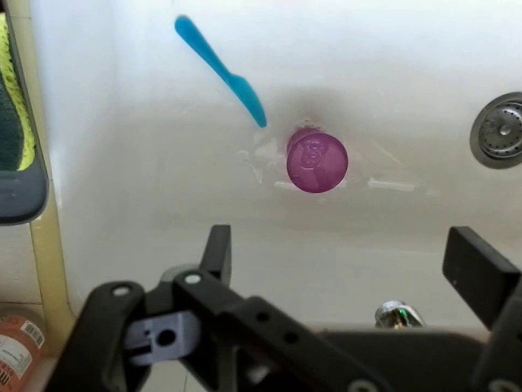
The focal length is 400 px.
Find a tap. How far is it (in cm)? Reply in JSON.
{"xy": [397, 313], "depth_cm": 24.0}
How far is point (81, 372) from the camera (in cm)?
8.1
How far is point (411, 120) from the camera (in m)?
0.563
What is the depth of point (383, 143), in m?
0.573
